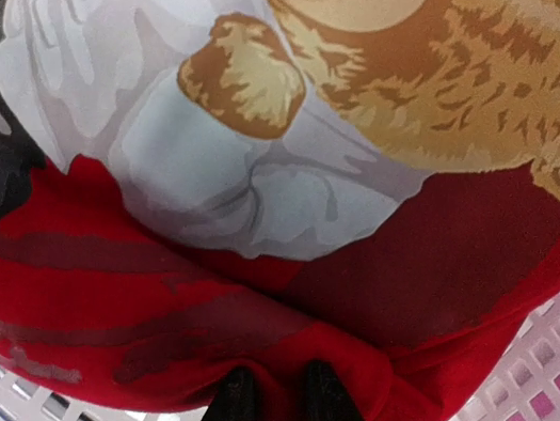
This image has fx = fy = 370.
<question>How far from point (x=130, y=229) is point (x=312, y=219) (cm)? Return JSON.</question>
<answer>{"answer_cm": 4.6}</answer>
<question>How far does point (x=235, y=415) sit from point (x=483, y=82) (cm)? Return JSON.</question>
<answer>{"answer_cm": 8.7}</answer>
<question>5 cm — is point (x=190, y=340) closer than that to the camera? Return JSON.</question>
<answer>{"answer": false}</answer>
